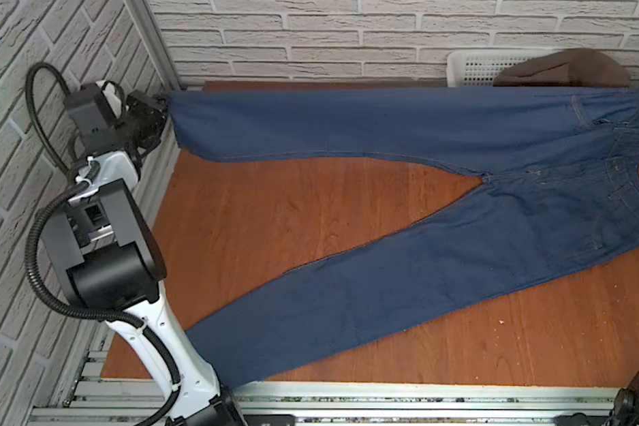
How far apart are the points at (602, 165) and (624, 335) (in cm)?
33.5
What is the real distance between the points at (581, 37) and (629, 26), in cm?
10.7
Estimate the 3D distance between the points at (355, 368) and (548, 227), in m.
0.456
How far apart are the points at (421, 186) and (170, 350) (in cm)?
60.1
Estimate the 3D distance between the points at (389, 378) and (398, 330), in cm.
7.7
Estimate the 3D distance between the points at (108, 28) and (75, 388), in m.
0.657
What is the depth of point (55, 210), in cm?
51.5
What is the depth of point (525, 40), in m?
1.172
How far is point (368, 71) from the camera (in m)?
1.249
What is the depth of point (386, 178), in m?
1.075
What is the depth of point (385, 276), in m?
0.924
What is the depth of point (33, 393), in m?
0.776
